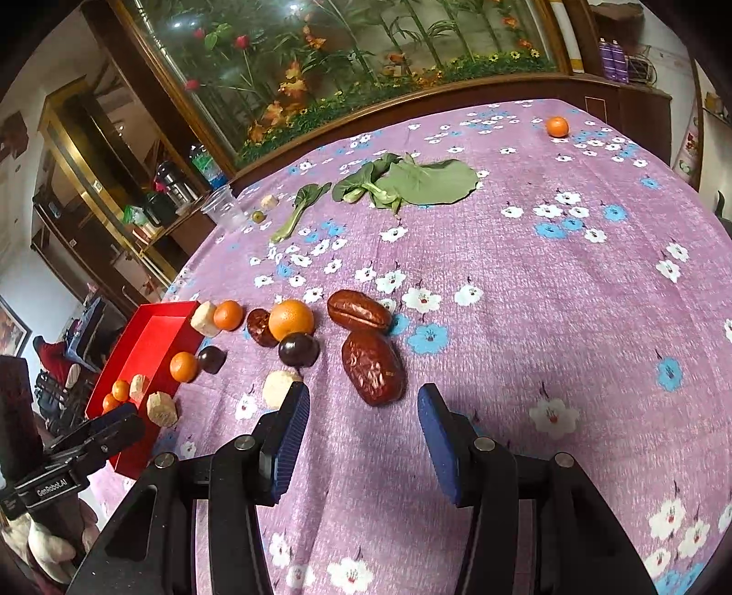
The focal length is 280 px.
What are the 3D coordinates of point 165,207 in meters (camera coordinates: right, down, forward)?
(-1.249, -0.691, 1.378)

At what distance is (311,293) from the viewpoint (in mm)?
259

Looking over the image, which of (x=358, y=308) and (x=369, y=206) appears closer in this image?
(x=358, y=308)

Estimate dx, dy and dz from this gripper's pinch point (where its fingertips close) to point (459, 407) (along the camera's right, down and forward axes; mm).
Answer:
(53, 14, 13)

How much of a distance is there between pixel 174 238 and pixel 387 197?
5.931ft

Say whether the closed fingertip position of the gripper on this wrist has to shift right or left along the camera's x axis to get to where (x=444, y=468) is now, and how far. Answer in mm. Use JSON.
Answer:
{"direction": "right", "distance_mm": 25}

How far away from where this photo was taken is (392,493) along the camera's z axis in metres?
0.126

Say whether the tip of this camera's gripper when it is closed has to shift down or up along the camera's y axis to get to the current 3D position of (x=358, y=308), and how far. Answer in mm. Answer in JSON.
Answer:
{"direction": "up", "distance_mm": 41}

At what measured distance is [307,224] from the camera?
0.367 metres

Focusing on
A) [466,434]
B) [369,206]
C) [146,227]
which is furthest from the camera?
[146,227]

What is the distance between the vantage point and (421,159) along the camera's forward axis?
361 mm

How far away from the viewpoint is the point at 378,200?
0.321 meters

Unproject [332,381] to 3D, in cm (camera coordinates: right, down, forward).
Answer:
(-2.0, 4.6, 18.9)

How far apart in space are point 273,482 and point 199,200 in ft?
5.989

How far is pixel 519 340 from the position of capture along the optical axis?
14.8 centimetres

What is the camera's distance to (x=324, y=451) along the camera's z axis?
0.157 meters

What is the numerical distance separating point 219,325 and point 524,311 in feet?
0.928

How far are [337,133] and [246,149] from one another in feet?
1.815

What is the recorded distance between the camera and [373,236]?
27.6 cm

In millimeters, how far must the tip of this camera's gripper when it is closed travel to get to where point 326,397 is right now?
60

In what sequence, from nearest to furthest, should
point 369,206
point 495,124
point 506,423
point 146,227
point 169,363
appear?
point 506,423 < point 169,363 < point 369,206 < point 495,124 < point 146,227

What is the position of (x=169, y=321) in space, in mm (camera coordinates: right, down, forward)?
(-305, 10, 373)

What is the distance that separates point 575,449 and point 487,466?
8.2 cm

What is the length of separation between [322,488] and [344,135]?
1.345 m

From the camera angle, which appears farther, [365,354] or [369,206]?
[369,206]

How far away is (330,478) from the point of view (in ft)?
0.474
